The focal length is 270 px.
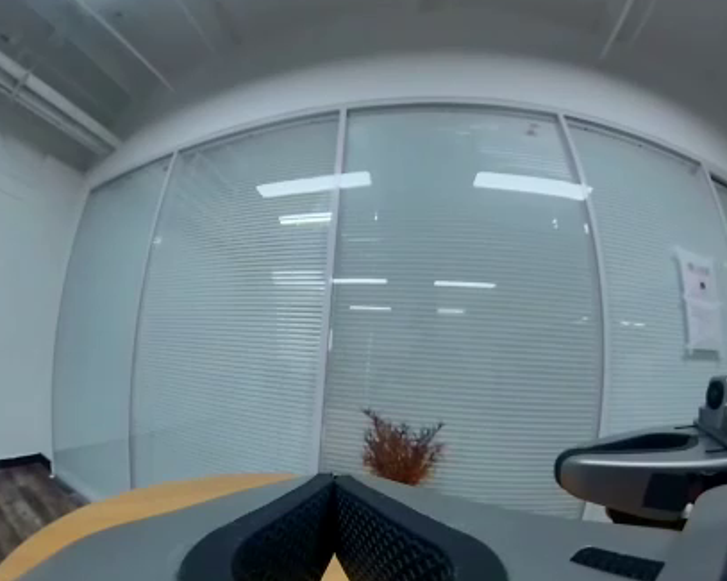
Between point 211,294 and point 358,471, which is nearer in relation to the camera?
point 358,471

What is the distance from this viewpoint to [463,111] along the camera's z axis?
120.8 cm

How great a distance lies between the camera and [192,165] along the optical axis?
1.34 meters

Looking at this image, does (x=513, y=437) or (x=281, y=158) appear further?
(x=281, y=158)

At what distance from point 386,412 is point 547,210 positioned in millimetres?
1016

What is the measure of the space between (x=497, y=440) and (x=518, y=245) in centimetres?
71.1

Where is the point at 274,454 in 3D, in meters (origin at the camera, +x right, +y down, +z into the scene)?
(-0.334, 0.628, 0.871)

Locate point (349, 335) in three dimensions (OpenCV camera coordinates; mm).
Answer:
(-50, 161, 972)

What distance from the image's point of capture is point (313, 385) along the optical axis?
0.93 m

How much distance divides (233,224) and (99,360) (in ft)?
3.76

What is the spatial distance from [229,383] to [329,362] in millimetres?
440

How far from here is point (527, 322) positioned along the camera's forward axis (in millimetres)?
912

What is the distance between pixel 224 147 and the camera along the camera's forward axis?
4.387ft

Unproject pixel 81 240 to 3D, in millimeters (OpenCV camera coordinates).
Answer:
(-2018, -482, 1378)

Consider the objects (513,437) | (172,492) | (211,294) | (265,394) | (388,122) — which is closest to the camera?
(172,492)

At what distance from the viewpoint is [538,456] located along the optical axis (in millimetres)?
772

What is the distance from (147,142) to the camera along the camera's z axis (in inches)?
58.41

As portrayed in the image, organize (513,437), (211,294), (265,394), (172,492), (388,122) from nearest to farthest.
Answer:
1. (172,492)
2. (513,437)
3. (265,394)
4. (211,294)
5. (388,122)

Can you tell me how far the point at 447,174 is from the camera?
43.77 inches

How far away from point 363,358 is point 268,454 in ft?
1.76

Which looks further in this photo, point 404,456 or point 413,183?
point 413,183

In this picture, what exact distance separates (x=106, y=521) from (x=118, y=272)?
1460mm

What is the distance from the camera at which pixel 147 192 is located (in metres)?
1.35
